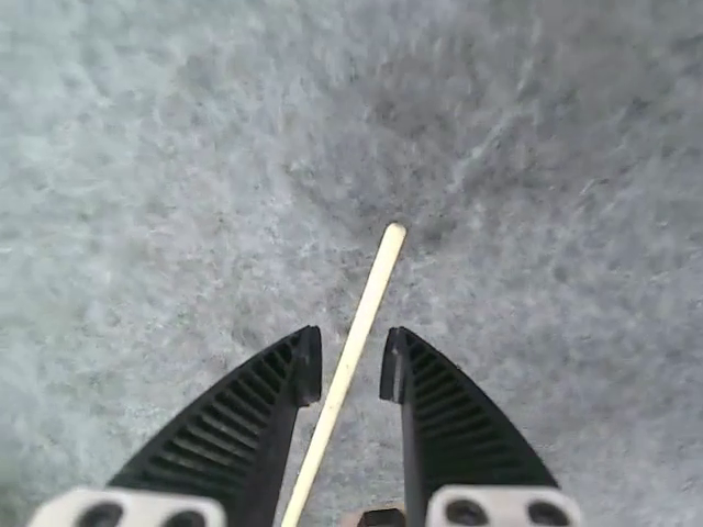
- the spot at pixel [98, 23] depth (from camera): 12.9 centimetres
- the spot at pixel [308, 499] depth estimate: 19.1 centimetres
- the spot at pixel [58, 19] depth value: 12.8 centimetres
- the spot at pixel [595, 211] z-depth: 14.4 centimetres
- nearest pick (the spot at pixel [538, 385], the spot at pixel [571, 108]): The spot at pixel [571, 108]
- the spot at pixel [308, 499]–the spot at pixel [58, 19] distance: 17.6 centimetres
